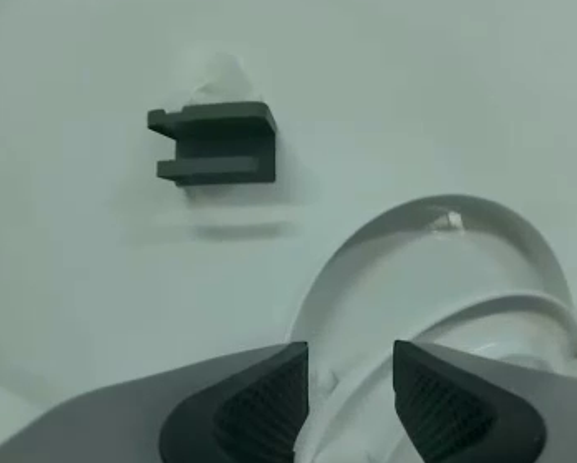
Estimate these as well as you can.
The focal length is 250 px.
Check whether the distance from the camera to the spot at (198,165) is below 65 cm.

Yep

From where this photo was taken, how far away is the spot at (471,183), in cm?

It's roughly 36.3 cm from the lens.

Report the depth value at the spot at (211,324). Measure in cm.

Maybe 43.5 cm.

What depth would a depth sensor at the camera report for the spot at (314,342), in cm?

I'd say 21.3 cm.

